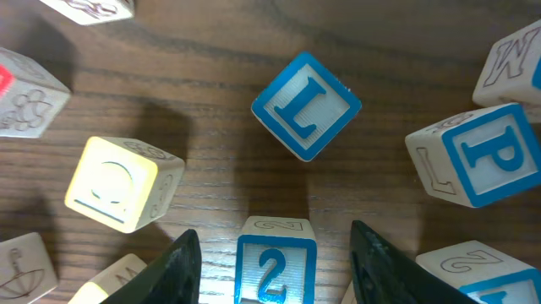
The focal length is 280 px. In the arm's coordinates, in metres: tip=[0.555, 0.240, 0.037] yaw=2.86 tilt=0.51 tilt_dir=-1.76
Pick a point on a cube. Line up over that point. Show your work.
Cube: at (276, 246)
Spot straight below the gripper: (267, 248)
Error right in the picture ≈ 0.003 m
Error up in the picture ≈ 0.001 m
Picture right, in the arm's axes = (cos(yaw), sin(yaw)) = (cos(2.86), sin(2.86)) = (-0.961, 0.278)
Picture up, in the arm's axes = (-sin(yaw), cos(yaw)) = (-0.278, -0.961)
Move = error right · picture right + error up · picture up = 0.003 · (-0.961, 0.278) + 0.001 · (-0.278, -0.961) = (-0.003, 0.000) m
Goal = tip + move = (0.555, 0.240) + (-0.003, 0.000) = (0.552, 0.240) m
Length of the move = √((-0.003)² + 0.000²) = 0.003 m
Already lined up (within 0.02 m)? 0.003 < 0.02, so yes
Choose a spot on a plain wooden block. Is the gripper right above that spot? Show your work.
Plain wooden block: at (29, 281)
Spot straight below the gripper: (267, 248)
Error right in the picture ≈ -0.109 m
Error up in the picture ≈ -0.023 m
Picture right, in the arm's axes = (cos(yaw), sin(yaw)) = (cos(2.86), sin(2.86)) = (-0.961, 0.278)
Picture up, in the arm's axes = (-sin(yaw), cos(yaw)) = (-0.278, -0.961)
Move = error right · picture right + error up · picture up = -0.109 · (-0.961, 0.278) + (-0.023) · (-0.278, -0.961) = (0.111, -0.008) m
Goal = tip + move = (0.555, 0.240) + (0.111, -0.008) = (0.666, 0.232) m
Length of the move = √(0.111² + (-0.008)²) = 0.111 m
Lined up (within 0.02 m)? 0.111 ≥ 0.02, so no
